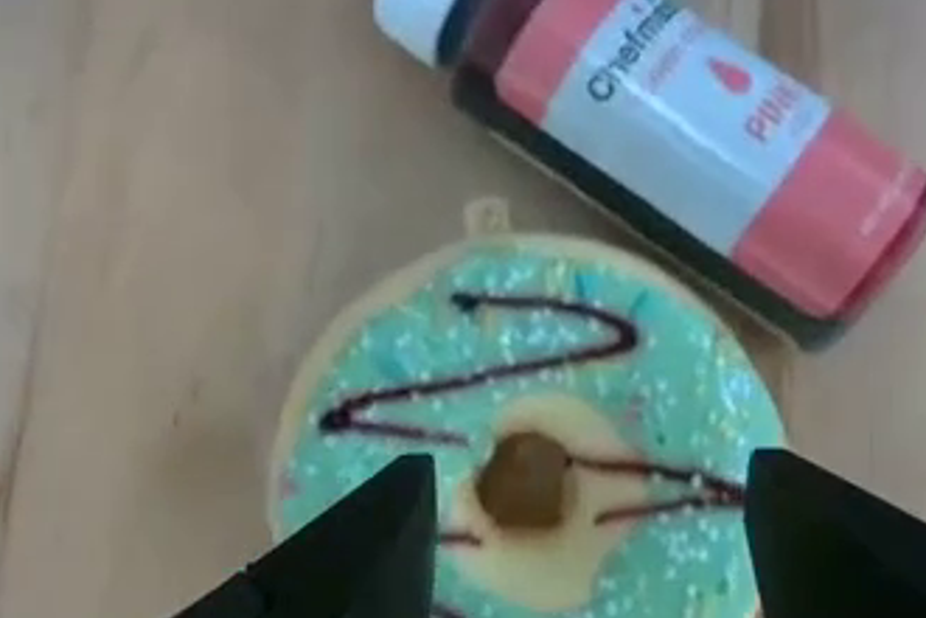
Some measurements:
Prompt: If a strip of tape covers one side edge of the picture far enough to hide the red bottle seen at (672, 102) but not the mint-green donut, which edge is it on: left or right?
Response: right

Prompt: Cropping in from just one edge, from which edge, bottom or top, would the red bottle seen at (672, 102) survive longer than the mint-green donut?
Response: bottom

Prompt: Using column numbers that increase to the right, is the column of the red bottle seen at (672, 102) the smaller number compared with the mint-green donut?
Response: no

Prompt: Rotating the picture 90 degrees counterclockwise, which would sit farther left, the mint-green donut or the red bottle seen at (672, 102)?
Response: the red bottle

